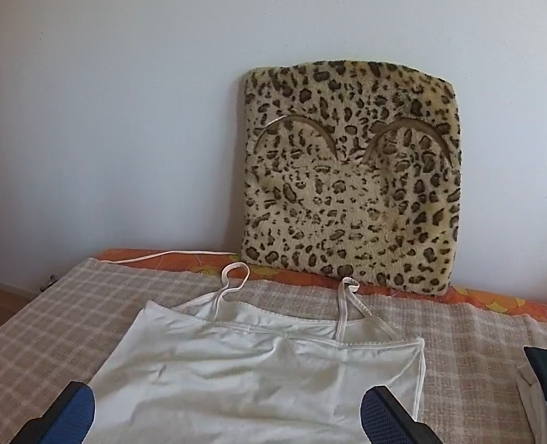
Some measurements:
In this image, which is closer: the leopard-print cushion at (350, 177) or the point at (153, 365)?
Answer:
the point at (153, 365)
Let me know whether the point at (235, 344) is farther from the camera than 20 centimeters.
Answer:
yes
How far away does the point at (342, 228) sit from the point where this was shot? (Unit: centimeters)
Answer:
52.3 centimeters
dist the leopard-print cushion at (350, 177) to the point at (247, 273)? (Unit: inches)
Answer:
9.2 inches
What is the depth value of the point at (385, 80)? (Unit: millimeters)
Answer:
460 millimeters
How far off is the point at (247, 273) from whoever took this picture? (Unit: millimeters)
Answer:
539 millimeters
